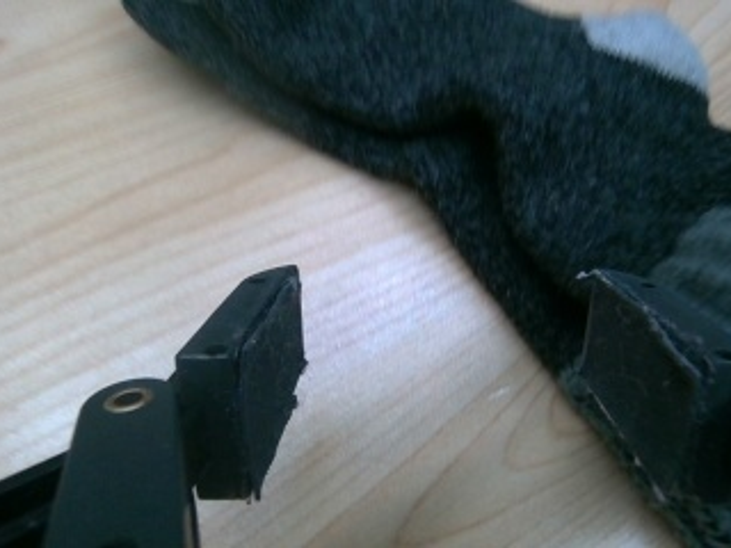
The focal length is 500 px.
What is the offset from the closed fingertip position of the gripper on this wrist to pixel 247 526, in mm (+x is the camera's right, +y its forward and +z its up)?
(-46, 13, -56)

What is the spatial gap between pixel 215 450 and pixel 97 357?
90mm

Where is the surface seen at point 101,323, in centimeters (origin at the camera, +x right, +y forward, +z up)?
(-7.7, 15.0, -1.4)

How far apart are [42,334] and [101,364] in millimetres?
18

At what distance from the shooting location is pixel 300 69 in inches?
7.93

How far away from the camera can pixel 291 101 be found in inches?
8.32

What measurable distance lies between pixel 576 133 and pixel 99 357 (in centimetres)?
19.0

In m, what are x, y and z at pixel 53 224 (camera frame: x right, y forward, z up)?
(-0.102, 0.168, 0.016)

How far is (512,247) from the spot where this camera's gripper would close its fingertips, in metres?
0.10

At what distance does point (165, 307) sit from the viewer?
163 millimetres

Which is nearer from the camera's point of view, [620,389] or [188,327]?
[620,389]

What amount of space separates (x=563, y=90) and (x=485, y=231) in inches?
2.71

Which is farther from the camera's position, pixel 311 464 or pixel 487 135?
pixel 487 135

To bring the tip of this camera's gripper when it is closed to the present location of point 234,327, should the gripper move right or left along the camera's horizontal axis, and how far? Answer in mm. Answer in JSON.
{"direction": "left", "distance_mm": 36}

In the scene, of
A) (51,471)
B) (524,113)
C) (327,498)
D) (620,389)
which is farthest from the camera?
(524,113)

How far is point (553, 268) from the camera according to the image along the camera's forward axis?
0.630 feet

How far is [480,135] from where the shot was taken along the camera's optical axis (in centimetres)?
21.1

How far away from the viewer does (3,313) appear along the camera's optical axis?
0.458ft

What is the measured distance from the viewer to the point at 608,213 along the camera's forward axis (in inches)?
7.68

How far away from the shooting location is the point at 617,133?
7.99 inches

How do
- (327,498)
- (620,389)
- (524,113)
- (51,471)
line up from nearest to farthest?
(51,471) → (620,389) → (327,498) → (524,113)

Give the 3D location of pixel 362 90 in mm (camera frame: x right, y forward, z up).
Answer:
(-1, 205, 76)

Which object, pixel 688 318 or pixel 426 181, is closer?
pixel 688 318

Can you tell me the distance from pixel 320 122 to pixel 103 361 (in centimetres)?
12.5

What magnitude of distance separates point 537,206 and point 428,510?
0.396 feet

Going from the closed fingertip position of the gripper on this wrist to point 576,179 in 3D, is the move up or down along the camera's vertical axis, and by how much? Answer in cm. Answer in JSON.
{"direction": "up", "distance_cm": 4.7}

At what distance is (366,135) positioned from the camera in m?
0.21
